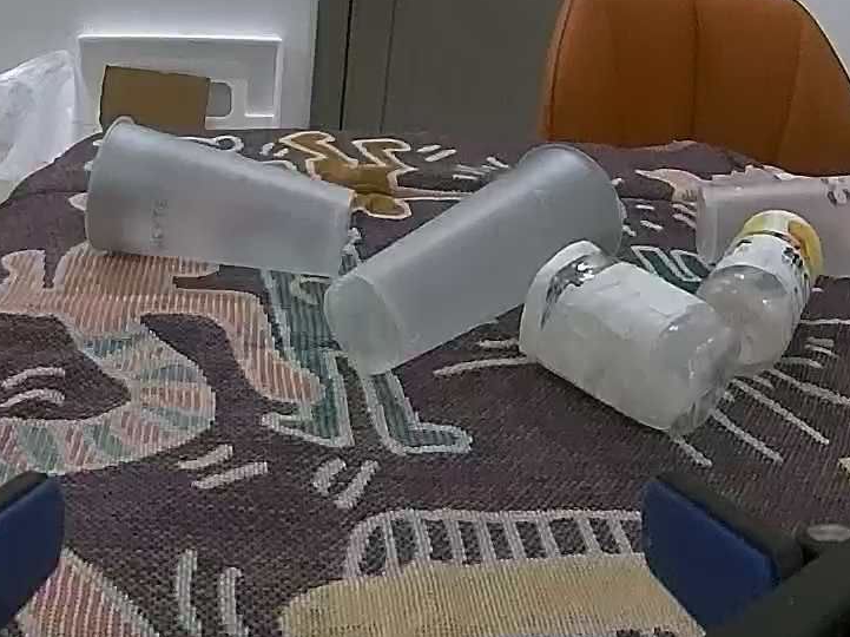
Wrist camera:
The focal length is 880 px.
Q1. The labelled bottle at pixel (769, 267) is the destination. Which way should the long cup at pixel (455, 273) be pushed: left or right?
A1. right

Q2. What displacement of the labelled bottle at pixel (769, 267), in camera-frame left/right, up/down and forward/back, would make it coincide with the cloth at pixel (284, 533)?
A2. 26.2 cm left / 10.8 cm down / 11.7 cm back

Q3. At a 2.7 cm opening, is the long cup too wide for the gripper fingers? Return a boolean.
A3. true

